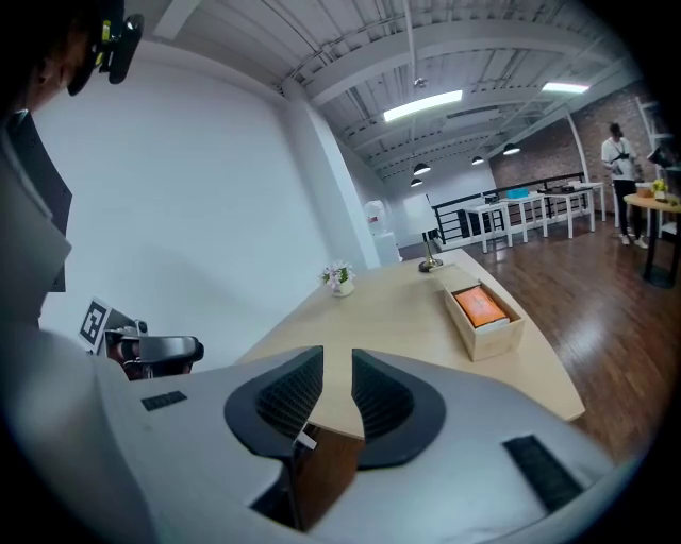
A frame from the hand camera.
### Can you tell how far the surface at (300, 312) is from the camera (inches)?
Approximately 34.1 in.

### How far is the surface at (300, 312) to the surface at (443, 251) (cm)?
Roughly 337.2 cm in a straight line.

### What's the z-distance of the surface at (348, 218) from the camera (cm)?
It's roughly 142.5 cm from the lens.

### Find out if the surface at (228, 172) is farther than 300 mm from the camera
Yes

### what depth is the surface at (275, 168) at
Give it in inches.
Its depth is about 41.1 in.

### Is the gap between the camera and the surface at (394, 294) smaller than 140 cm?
Yes

